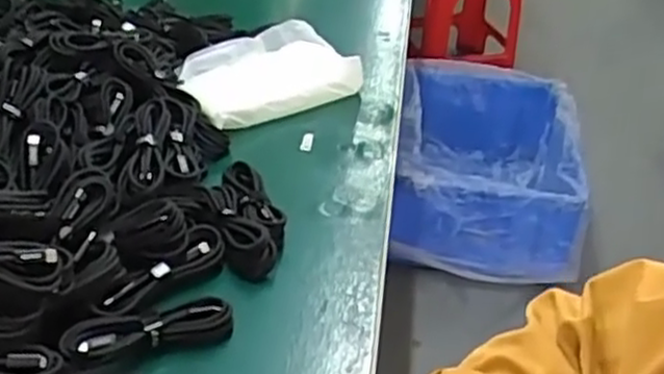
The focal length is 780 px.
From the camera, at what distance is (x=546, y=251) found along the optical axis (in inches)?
64.21

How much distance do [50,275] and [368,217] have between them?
273 mm

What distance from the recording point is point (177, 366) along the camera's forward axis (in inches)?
20.41

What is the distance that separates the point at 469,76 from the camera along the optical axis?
6.478 feet

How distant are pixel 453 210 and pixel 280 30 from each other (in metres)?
0.83

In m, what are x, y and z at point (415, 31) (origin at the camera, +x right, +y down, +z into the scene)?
(0.276, -0.511, 2.542)

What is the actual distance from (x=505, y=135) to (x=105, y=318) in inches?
64.85

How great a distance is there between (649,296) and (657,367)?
0.144 feet

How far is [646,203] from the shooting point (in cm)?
212.8

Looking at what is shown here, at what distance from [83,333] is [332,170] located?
0.28 metres

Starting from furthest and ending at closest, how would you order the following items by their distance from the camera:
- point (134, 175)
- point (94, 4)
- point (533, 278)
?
point (533, 278) > point (94, 4) > point (134, 175)

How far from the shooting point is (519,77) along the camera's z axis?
1.99 m

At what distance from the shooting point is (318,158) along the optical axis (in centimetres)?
73.2

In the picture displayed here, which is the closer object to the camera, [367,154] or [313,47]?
[367,154]

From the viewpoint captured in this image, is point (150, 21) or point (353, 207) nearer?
point (353, 207)

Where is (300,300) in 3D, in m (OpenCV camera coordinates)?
(-0.024, 0.084, 0.582)

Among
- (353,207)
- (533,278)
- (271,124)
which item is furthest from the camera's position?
(533,278)

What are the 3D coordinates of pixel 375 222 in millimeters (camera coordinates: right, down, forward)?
(36, 29, 658)

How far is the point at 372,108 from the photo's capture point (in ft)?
2.66

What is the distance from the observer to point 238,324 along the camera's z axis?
0.56 metres

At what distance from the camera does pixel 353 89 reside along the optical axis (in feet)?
2.69

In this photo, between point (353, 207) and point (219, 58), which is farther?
point (219, 58)

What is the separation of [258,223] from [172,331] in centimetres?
11.3
